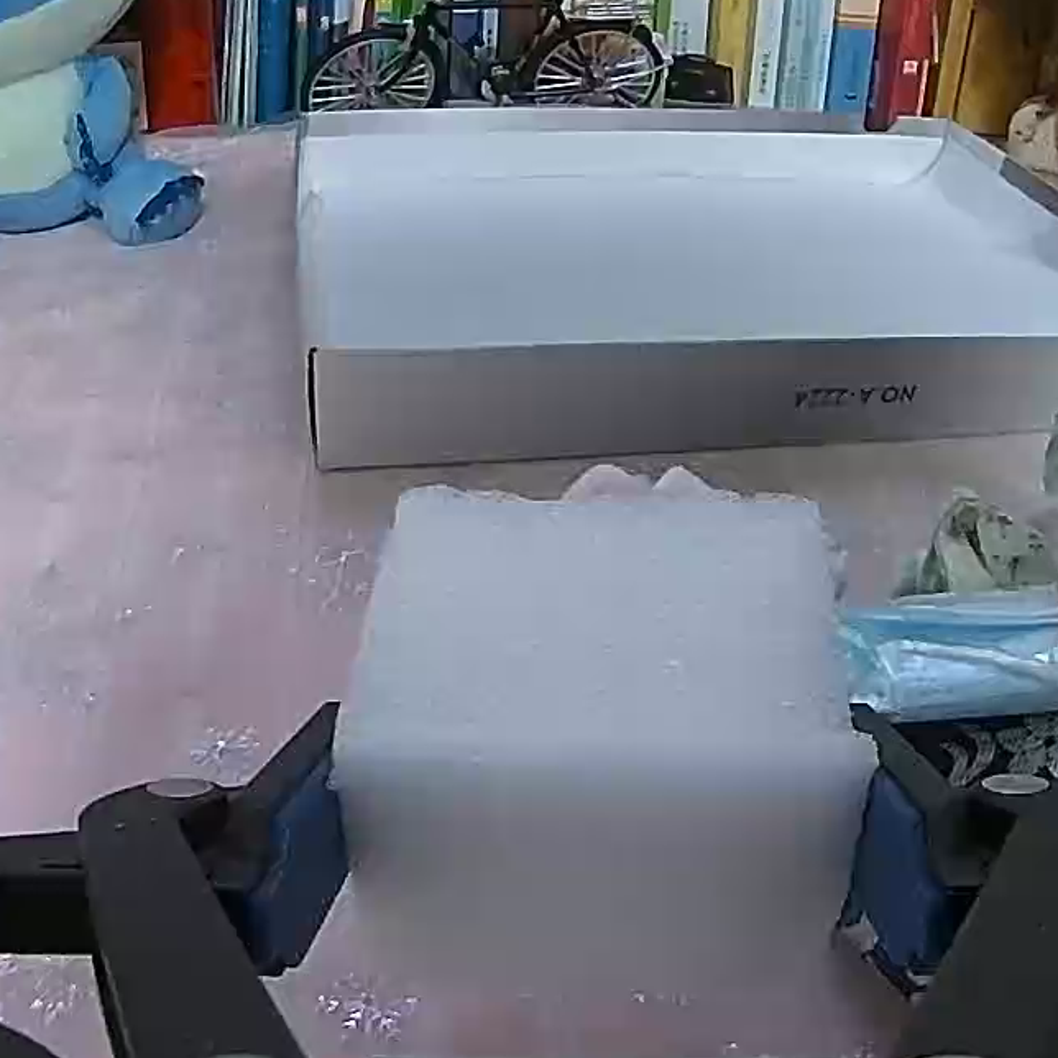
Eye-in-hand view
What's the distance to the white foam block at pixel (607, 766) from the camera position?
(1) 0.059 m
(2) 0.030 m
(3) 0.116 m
3
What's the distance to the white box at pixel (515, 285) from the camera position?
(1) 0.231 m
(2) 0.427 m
2
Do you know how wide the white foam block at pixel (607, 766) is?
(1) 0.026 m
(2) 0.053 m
2
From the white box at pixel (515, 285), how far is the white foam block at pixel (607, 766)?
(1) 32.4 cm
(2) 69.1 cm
1
